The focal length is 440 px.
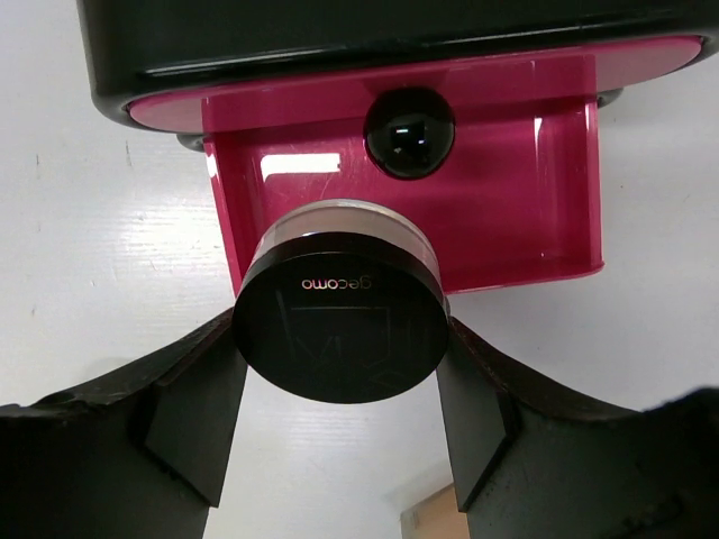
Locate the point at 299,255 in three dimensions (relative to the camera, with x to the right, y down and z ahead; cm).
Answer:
(-1.5, -0.5, 11.1)

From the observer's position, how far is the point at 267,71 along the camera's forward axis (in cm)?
11.7

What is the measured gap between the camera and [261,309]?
4.68 inches

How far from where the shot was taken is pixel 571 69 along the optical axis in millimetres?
132

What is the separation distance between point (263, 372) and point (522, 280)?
0.126 metres

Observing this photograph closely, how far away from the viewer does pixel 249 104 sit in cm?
14.0

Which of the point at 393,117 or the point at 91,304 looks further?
the point at 91,304

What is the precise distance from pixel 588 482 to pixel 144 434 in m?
0.069

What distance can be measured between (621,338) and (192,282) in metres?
0.301

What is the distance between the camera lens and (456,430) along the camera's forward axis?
0.115 meters

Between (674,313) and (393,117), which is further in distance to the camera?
(674,313)

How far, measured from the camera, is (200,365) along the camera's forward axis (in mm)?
101

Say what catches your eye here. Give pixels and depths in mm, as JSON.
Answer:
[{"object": "black round compact", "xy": [340, 320], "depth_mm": 119}]

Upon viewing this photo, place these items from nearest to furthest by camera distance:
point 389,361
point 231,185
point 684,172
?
point 389,361 < point 231,185 < point 684,172

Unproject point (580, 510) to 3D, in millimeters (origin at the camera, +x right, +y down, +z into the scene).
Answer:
(29, 31, 58)

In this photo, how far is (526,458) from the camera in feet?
0.227

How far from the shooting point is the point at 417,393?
0.312 metres

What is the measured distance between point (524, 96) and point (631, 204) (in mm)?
183
